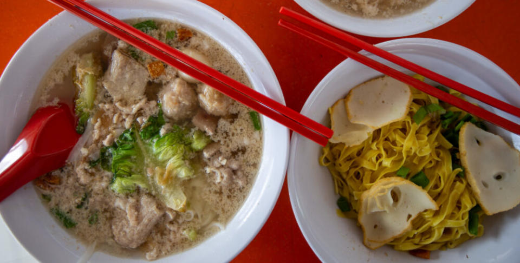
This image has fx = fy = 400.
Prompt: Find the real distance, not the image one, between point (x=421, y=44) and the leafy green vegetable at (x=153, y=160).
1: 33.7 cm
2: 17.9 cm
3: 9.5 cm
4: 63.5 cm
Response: 2: 17.9 cm

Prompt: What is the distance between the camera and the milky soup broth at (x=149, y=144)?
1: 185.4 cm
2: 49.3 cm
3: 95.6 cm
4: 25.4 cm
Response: 4: 25.4 cm

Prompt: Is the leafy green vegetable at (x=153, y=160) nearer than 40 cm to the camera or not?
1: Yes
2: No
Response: 1: Yes

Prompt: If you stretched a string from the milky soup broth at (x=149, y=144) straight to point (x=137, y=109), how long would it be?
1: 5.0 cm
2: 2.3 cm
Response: 2: 2.3 cm

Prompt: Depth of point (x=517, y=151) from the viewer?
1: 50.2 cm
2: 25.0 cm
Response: 2: 25.0 cm

